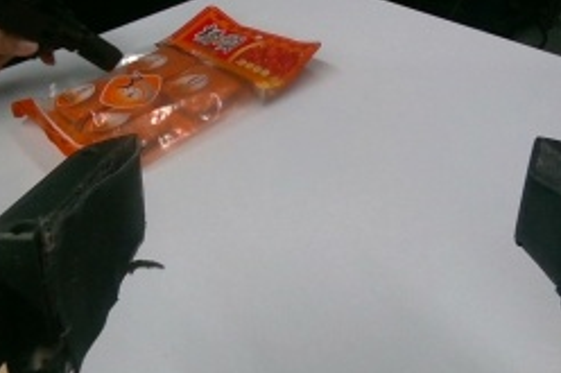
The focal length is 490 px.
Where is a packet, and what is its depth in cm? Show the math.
Pixel: (225, 64)
Endpoints: (56, 144), (277, 36)
Span in pixels = √((277 − 56)² + (144 − 36)²) = 246 px
Physical span ≈ 24.0 cm
Distance = focal length × physical span ÷ span in pixels = 490 × 24.0 ÷ 246 = 47.8 cm
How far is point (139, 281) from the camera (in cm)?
31.0
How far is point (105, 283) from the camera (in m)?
0.080
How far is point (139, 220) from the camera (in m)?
0.093
